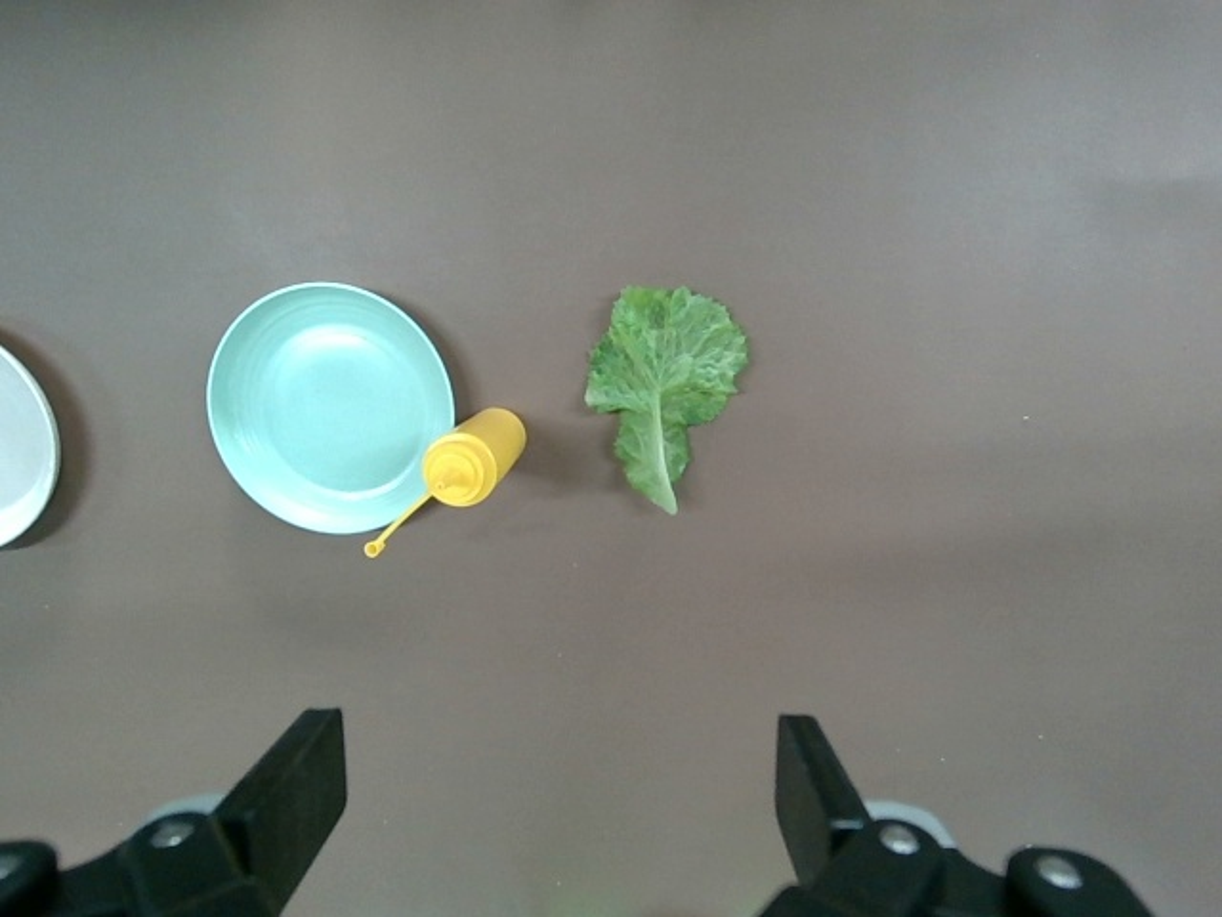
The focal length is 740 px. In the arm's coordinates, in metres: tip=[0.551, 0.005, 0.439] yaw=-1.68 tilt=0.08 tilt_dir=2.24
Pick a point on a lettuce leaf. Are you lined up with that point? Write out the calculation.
Lettuce leaf: pixel (669, 358)
Spot straight below the gripper: (626, 446)
Gap right in the picture: about 0.034 m
Gap up in the picture: about 0.068 m
Picture right, in the arm's axes = (cos(yaw), sin(yaw)) = (cos(-1.68), sin(-1.68)) = (-0.109, -0.994)
Picture up, in the arm's axes = (-sin(yaw), cos(yaw)) = (0.994, -0.109)
Move = gap right * picture right + gap up * picture up = 0.034 * (-0.109, -0.994) + 0.068 * (0.994, -0.109) = (0.064, -0.041) m
New position = tip + move = (0.551, 0.005) + (0.064, -0.041) = (0.615, -0.036) m
Length of the move = sqrt(0.064^2 + (-0.041)^2) = 0.076 m
Lined up (within 0.02 m)? 0.076 >= 0.02, so no
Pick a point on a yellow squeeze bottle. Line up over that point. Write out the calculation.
Yellow squeeze bottle: pixel (478, 453)
Spot straight below the gripper: (626, 446)
Gap right in the picture: about -0.088 m
Gap up in the picture: about 0.013 m
Picture right, in the arm's axes = (cos(yaw), sin(yaw)) = (cos(-1.68), sin(-1.68)) = (-0.109, -0.994)
Picture up, in the arm's axes = (-sin(yaw), cos(yaw)) = (0.994, -0.109)
Move = gap right * picture right + gap up * picture up = -0.088 * (-0.109, -0.994) + 0.013 * (0.994, -0.109) = (0.023, 0.086) m
New position = tip + move = (0.551, 0.005) + (0.023, 0.086) = (0.574, 0.091) m
Length of the move = sqrt(0.023^2 + 0.086^2) = 0.089 m
Lined up before the move (within 0.02 m)? 0.089 >= 0.02, so no
